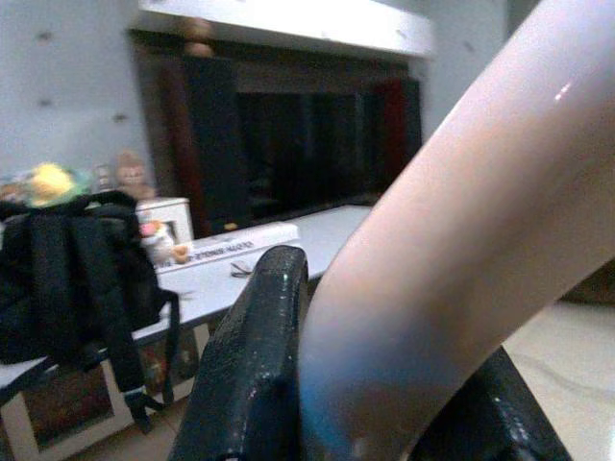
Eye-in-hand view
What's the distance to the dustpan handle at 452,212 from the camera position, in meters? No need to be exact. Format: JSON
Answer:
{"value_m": 0.07}
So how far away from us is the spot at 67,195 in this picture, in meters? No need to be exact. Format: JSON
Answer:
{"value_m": 0.62}
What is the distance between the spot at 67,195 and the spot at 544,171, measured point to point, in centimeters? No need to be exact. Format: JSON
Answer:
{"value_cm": 69}
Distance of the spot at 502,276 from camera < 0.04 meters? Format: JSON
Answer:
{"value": false}
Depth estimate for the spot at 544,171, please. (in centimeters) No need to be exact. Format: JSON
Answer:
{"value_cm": 7}
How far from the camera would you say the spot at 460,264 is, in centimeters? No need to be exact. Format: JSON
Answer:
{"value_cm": 7}
